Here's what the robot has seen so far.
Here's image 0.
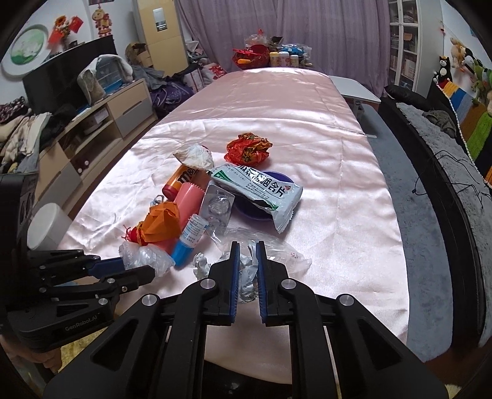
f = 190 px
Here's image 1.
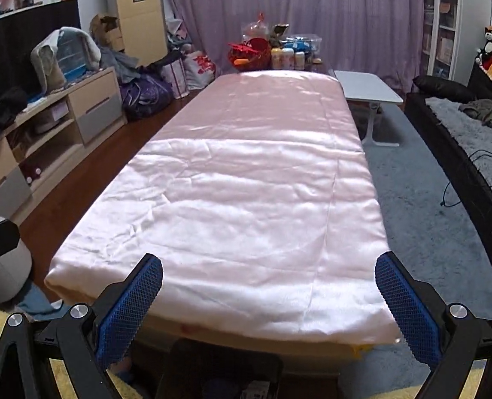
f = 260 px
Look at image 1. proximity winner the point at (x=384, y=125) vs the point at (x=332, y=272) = The point at (x=332, y=272)
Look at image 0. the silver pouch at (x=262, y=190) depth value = 20.0 cm
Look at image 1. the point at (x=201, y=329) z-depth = 30.6 cm
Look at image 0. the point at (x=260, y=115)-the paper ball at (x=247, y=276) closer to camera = The paper ball at (x=247, y=276)
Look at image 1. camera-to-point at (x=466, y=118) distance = 102.3 cm
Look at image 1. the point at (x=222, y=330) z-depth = 29.3 cm
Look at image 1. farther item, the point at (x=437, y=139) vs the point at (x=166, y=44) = The point at (x=166, y=44)
